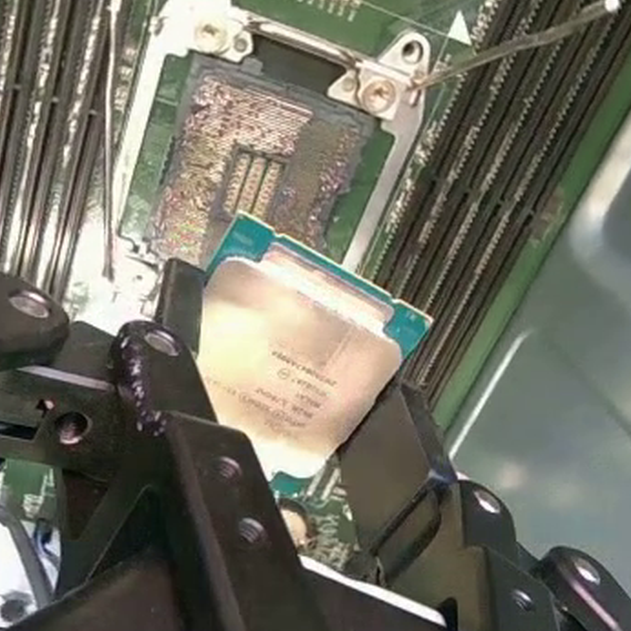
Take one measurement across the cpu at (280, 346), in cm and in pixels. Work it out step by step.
Actual size ≈ 4.1 cm
Edges: (205, 287), (366, 413)
Size in the image = √((366 − 205)² + (413 − 287)²) = 204 px
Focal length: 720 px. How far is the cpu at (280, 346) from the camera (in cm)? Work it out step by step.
Depth = focal length × actual size ÷ size in the image = 720 × 4.1 ÷ 204 = 14.5 cm
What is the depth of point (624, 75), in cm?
19.3
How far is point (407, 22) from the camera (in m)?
0.187
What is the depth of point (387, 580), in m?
0.121
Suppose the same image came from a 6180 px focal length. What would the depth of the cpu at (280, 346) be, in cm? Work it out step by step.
Depth = focal length × actual size ÷ size in the image = 6180 × 4.1 ÷ 204 = 124.2 cm
